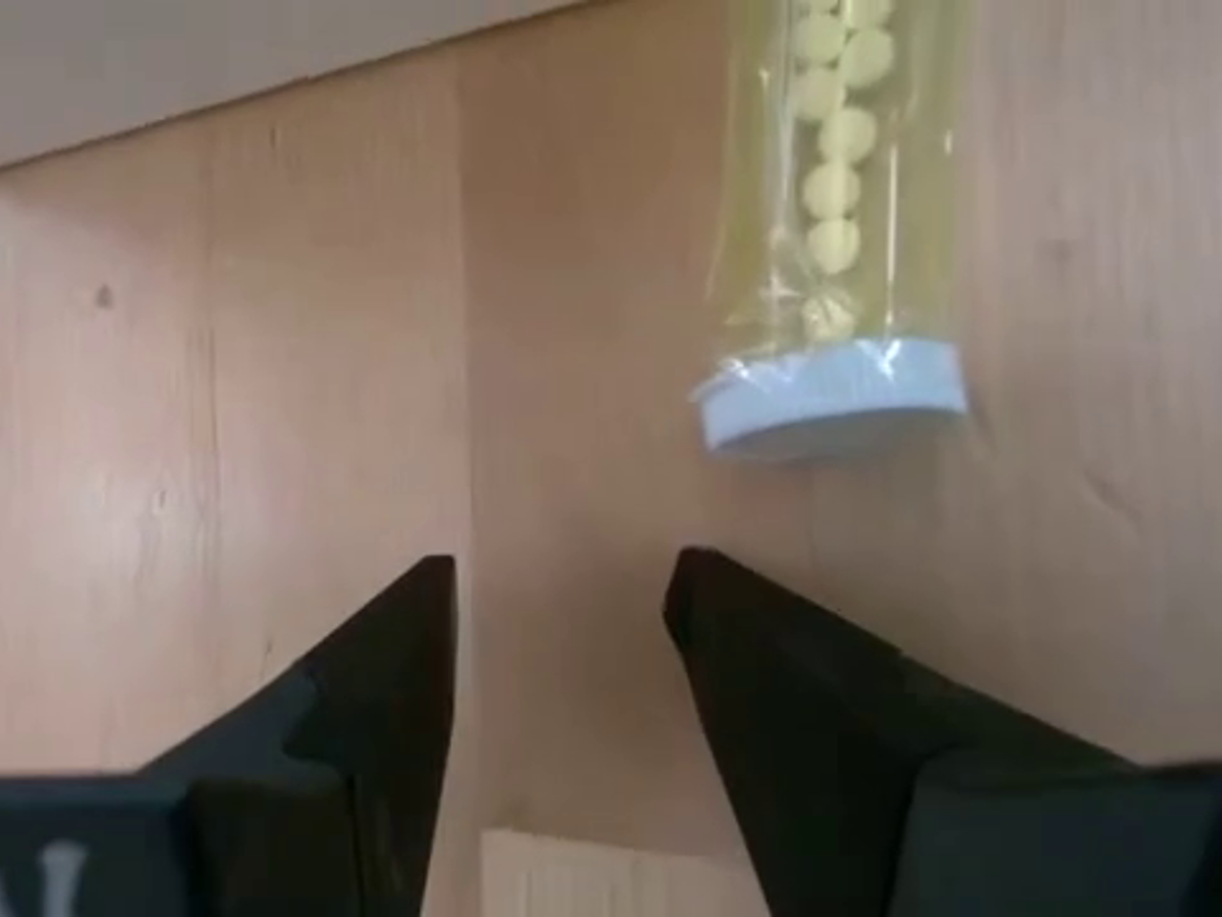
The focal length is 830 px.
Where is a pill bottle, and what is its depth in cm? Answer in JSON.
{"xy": [836, 271], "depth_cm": 8.7}
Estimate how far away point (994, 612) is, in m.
0.085
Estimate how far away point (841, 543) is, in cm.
9.0
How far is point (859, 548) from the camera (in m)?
0.089
